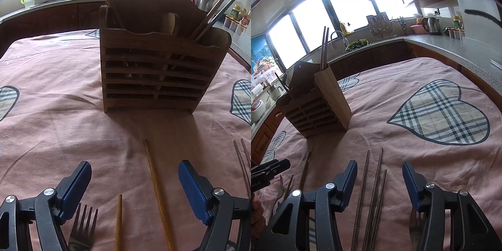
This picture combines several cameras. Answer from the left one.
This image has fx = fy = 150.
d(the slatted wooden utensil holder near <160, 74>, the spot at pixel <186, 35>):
0.078 m
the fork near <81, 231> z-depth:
0.113 m
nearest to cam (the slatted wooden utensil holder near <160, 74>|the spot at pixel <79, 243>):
The spot at pixel <79, 243>
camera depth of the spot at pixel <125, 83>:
0.173 m
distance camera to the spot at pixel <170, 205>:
0.135 m
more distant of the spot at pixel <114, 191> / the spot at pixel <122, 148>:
The spot at pixel <122, 148>
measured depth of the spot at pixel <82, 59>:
0.279 m
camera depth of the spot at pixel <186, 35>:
0.163 m
